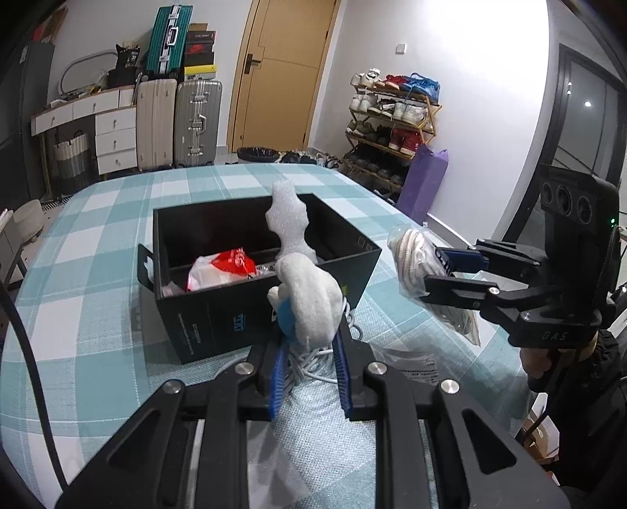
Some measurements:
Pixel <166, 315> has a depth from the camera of twelve centimetres.
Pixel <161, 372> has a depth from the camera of fourteen centimetres.
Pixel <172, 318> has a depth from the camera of twelve centimetres.
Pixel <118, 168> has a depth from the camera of one hundred twenty-eight centimetres.
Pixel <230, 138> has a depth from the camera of two hundred two centimetres.
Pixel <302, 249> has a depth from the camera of twenty-four centimetres.
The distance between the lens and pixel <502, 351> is twenty-two centimetres.
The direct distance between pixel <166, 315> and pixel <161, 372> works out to seven centimetres.
